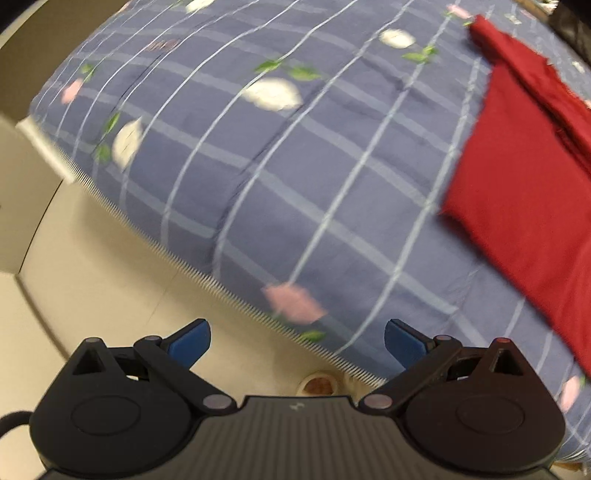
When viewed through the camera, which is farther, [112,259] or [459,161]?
[112,259]

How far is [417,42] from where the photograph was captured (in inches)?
10.36

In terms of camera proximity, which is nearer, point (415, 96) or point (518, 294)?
point (518, 294)

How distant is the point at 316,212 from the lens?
223 millimetres

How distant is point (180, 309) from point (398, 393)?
76.7cm

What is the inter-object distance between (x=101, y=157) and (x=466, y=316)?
0.430 metres

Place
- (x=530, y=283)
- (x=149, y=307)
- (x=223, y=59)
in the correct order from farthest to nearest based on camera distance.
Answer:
(x=149, y=307) > (x=223, y=59) > (x=530, y=283)

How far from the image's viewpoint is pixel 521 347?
0.663 ft

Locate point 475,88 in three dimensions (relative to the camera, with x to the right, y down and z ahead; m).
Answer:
(0.236, -0.222, 0.254)

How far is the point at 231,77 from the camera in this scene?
24.0 centimetres

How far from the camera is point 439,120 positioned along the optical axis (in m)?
0.241

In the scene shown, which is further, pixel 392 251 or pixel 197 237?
pixel 197 237

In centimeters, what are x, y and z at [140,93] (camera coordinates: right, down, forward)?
(-18.4, -19.1, 24.0)

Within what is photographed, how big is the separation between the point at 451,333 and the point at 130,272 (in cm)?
83.9

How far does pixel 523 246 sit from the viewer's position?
212 millimetres

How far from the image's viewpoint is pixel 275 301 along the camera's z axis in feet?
0.804

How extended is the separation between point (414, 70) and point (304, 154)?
19.1 cm

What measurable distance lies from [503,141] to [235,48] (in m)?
0.334

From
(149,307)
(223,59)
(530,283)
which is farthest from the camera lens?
(149,307)

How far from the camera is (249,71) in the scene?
243 mm

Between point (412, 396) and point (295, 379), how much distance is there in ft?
2.327

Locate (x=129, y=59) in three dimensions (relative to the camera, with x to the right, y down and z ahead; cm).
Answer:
(-23.2, -27.1, 24.9)

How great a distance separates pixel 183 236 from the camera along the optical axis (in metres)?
0.252
